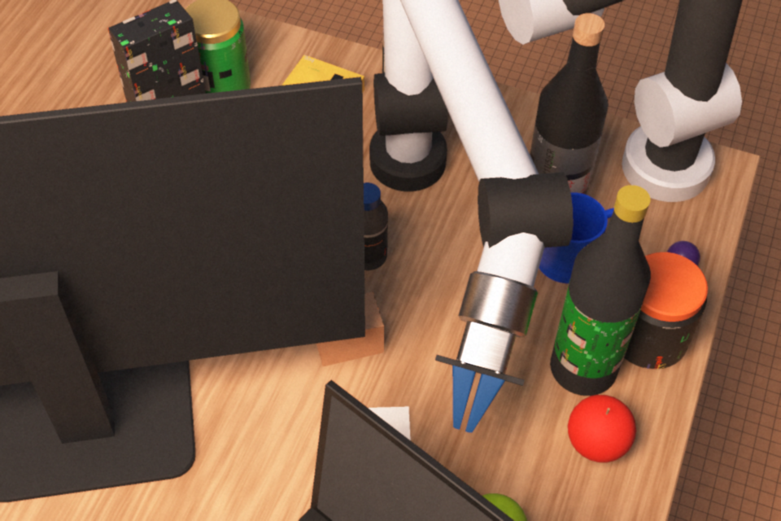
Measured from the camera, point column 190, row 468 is 4 ft away.
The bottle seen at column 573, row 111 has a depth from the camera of 4 ft.
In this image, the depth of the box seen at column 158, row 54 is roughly 4 ft.
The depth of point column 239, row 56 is 5 ft.
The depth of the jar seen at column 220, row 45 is 5 ft.
